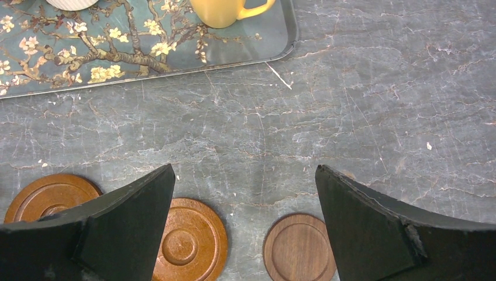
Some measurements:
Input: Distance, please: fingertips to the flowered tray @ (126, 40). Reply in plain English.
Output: The Euclidean distance from the gripper fingertips to the flowered tray is 28.6 centimetres.
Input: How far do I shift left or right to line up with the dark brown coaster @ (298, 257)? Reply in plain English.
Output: Lining my fingers up with the dark brown coaster @ (298, 257) takes a sideways move of 6.2 centimetres to the right.
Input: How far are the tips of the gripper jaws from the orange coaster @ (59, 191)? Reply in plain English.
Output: From the end effector fingertips to the orange coaster @ (59, 191) it is 26.1 centimetres.
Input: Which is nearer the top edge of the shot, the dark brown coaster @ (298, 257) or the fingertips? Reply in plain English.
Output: The fingertips are nearer the top of the shot than the dark brown coaster @ (298, 257).
